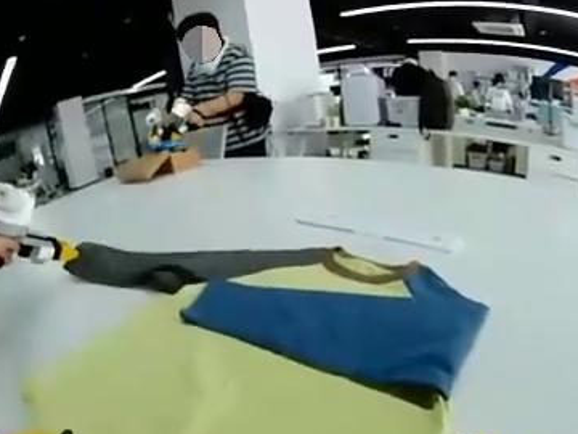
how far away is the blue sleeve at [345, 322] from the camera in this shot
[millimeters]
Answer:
It's roughly 321 mm from the lens.
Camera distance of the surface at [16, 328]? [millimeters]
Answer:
373 mm, roughly.
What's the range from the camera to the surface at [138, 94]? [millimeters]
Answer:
4936 mm.
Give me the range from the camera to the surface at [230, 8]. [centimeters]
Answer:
It's about 279.3 cm away.
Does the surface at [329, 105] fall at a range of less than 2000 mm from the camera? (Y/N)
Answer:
N
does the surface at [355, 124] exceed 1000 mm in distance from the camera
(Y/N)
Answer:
Y
